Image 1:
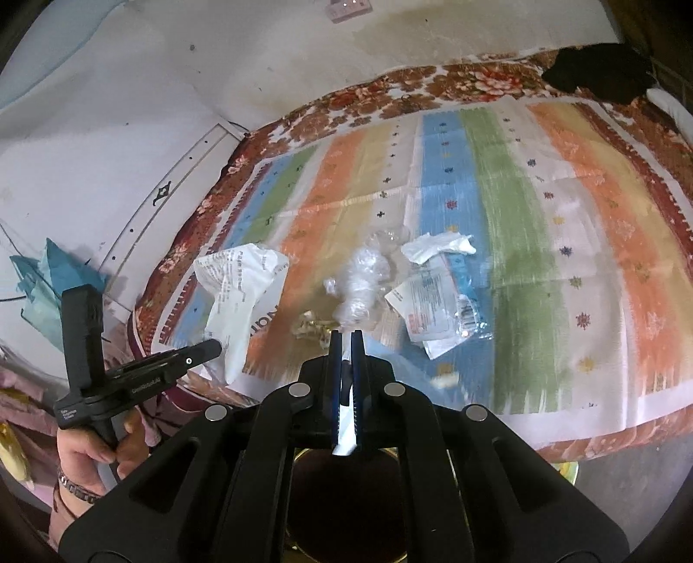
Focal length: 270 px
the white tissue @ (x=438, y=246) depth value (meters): 0.346
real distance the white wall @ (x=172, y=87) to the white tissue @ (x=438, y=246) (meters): 1.609
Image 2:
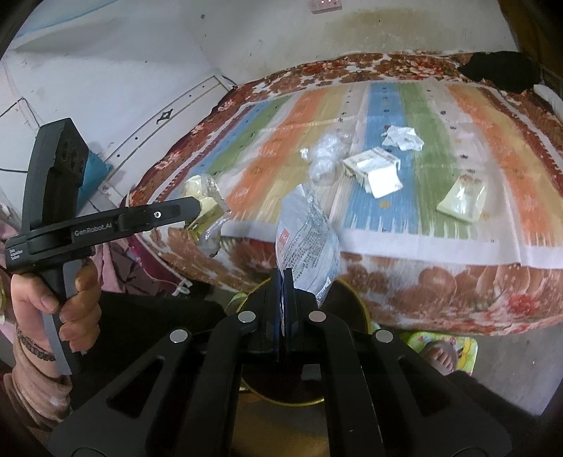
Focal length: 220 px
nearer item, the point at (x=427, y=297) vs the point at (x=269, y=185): point at (x=427, y=297)
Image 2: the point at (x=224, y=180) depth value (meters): 0.592
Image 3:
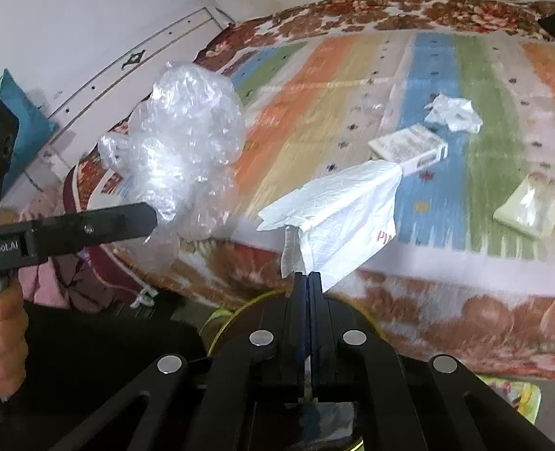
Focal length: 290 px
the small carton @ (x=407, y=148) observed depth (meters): 0.359
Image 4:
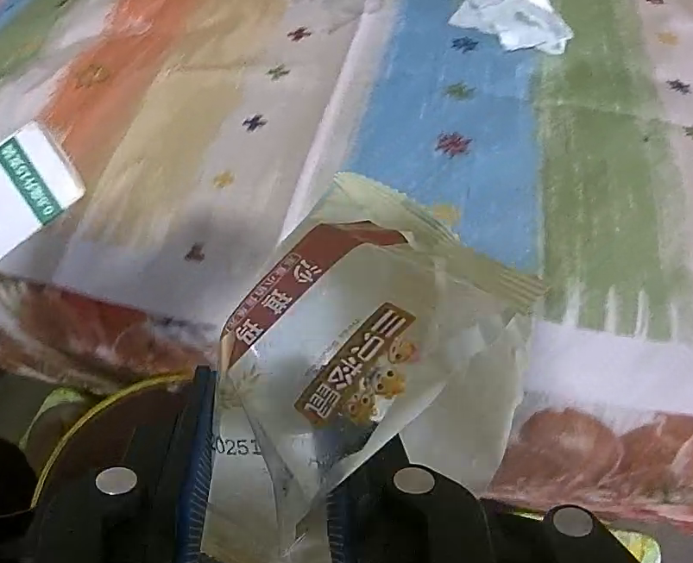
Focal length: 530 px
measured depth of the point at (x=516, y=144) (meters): 0.331
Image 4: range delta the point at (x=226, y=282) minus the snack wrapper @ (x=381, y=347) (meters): 0.211
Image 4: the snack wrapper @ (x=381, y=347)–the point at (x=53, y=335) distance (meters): 0.353
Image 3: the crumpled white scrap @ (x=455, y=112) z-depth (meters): 0.402
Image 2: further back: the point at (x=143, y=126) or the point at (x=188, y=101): point at (x=188, y=101)
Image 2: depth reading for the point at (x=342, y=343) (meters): 0.064
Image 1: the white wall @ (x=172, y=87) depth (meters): 0.977
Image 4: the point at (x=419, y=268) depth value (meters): 0.101
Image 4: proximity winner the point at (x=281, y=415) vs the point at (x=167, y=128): point at (x=281, y=415)
